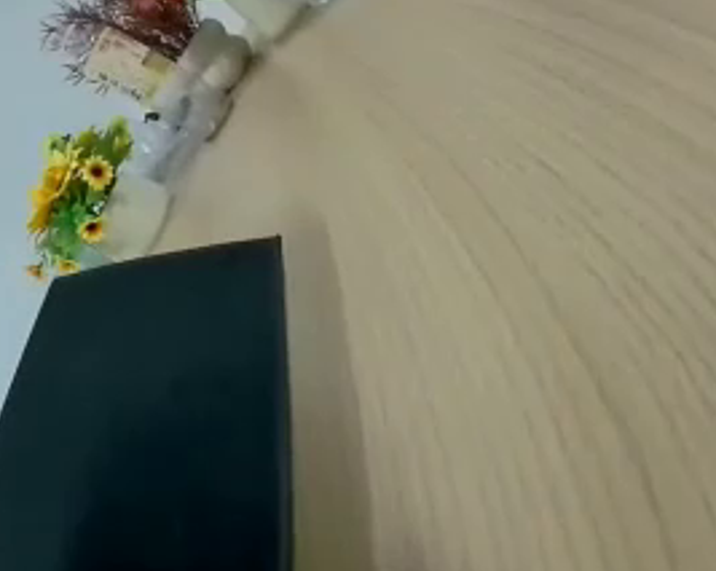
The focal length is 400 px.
Question: The box at (156, 499): less than 4.7 cm from camera? Write 1 for yes and 0 for no.
Answer: 0

Question: Depth ordering question: point (282, 529) in front of point (54, 242) relative to the camera? Write 1 for yes and 0 for no.
Answer: 1

Question: Depth-wise, point (425, 194) or point (127, 242): which comes first?
Answer: Point (425, 194).

Question: camera-to-point (124, 172) minus camera-to-point (264, 483)?
Answer: 36.5 cm.

Question: distance from camera to point (14, 296)?
Answer: 97.5 cm.

Question: Judging from the image, how far is point (264, 483) from the box at (156, 499)?
Answer: 2.8 cm.

